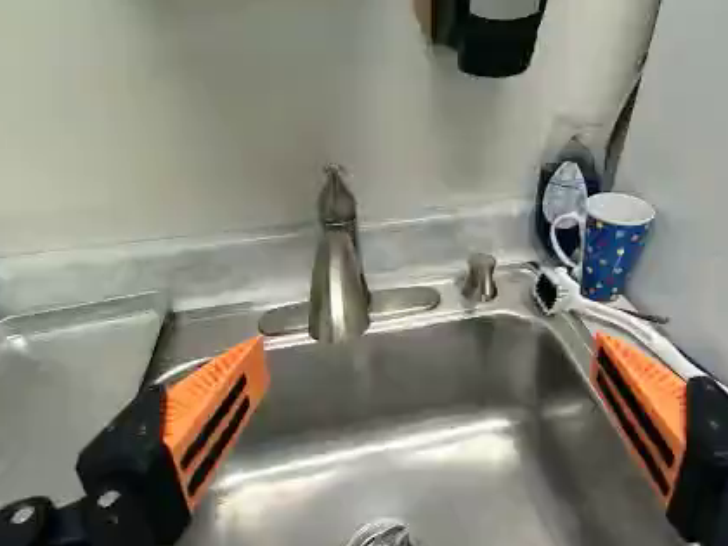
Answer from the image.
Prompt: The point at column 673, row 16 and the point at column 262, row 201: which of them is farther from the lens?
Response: the point at column 262, row 201

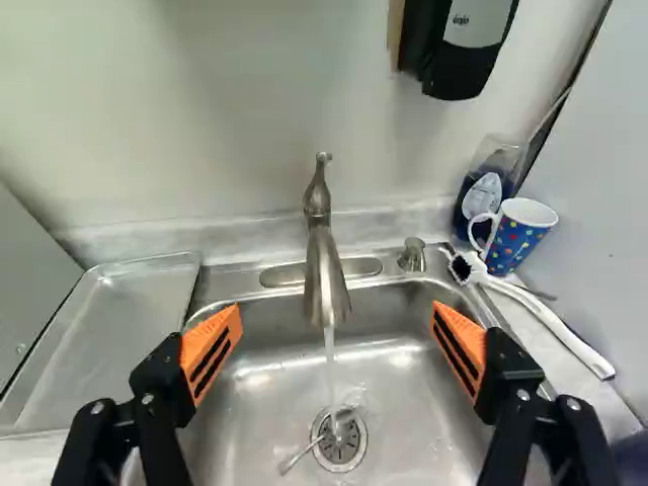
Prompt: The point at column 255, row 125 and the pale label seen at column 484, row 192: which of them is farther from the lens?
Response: the pale label seen at column 484, row 192

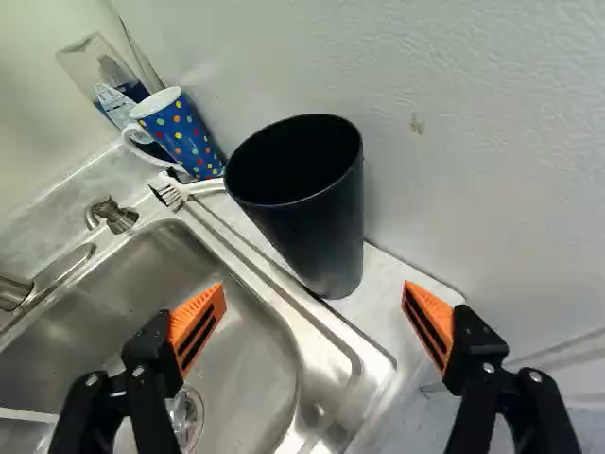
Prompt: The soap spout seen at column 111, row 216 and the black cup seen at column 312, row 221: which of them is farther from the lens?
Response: the soap spout

